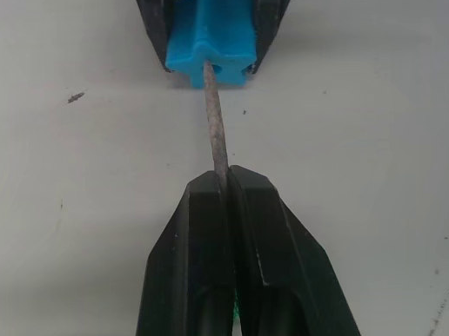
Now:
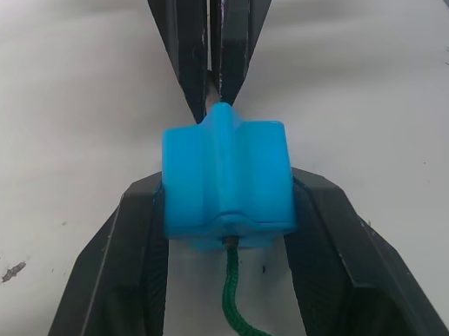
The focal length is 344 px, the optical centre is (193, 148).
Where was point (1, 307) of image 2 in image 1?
[52, 118]
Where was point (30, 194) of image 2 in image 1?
[75, 51]
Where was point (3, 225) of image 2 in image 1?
[55, 69]
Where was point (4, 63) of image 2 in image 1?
out of view
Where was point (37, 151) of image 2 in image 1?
[82, 24]
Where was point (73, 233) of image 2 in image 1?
[103, 78]
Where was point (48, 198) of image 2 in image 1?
[87, 55]
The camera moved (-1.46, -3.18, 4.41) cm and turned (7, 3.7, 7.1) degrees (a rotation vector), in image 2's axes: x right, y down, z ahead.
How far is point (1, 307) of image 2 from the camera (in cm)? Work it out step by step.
Same point in image 1: (52, 118)
Lens distortion: small
Corrected for the turn = (52, 118) rotated by (-7, -3.7, -7.1) degrees = (25, 179)
Parallax in y = 179 − 307 = -128 px
Pixels from centre = 179 − 148 = 31 px
Depth = (focal length × move down − pixels from centre × move ahead) ÷ parallax = (344 × (-3.18) − 31 × 4.41) ÷ (-128) = (-1093.92 − 136.71) ÷ (-128) = -1230.63 ÷ (-128) = 9.6 cm
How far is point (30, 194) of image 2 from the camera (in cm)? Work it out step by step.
Same point in image 1: (75, 51)
Lens distortion: small
Corrected for the turn = (75, 51) rotated by (-7, -3.7, -7.1) degrees = (44, 110)
Parallax in y = 110 − 194 = -84 px
Pixels from centre = 110 − 148 = -38 px
Depth = (focal length × move down − pixels from centre × move ahead) ÷ parallax = (344 × (-3.18) − (-38) × 4.41) ÷ (-84) = (-1093.92 − (-167.58)) ÷ (-84) = -926.34 ÷ (-84) = 11.0 cm
